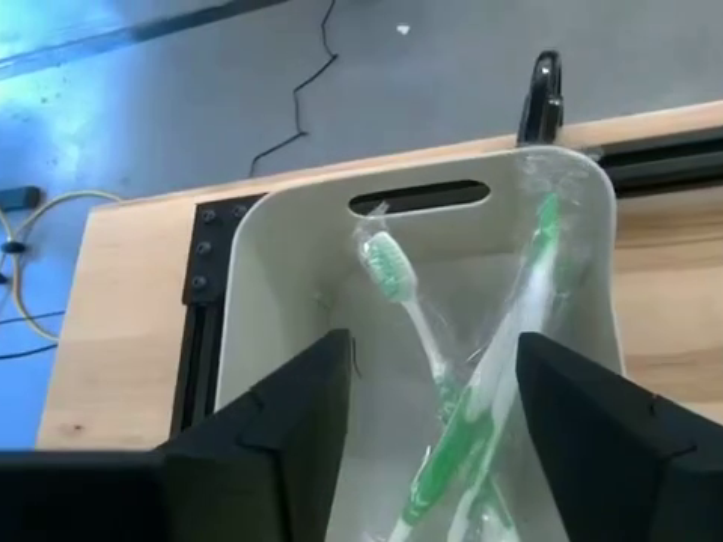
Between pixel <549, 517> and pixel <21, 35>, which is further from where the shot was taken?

pixel <21, 35>

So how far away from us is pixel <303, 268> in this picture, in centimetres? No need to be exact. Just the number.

22

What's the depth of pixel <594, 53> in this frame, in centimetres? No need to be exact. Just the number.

121

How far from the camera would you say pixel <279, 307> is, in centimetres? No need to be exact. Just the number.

21

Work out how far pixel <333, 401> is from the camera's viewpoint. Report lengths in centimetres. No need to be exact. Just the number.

9

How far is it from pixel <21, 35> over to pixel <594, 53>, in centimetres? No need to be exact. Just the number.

236

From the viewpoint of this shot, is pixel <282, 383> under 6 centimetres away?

No

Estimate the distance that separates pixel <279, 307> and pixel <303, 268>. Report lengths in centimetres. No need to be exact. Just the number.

2

